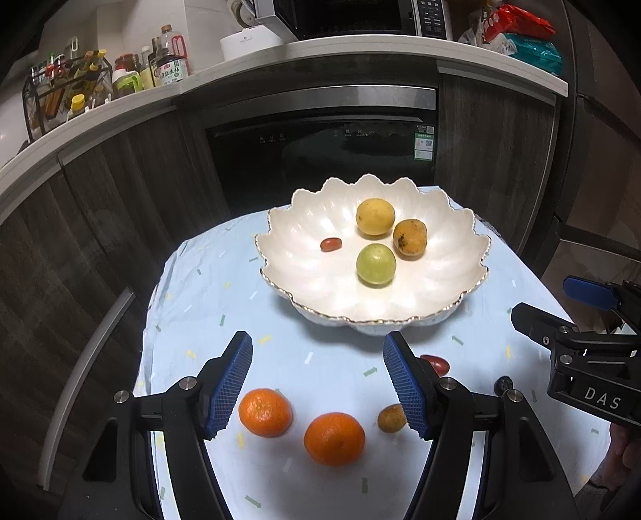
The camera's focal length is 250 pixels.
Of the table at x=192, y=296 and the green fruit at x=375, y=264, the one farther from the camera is the table.
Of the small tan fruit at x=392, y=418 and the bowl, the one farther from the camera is the bowl.
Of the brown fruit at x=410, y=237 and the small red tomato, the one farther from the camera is the small red tomato.
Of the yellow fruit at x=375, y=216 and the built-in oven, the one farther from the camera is the built-in oven.
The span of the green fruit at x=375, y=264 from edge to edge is 0.05 metres.
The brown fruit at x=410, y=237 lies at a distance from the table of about 0.30 metres.
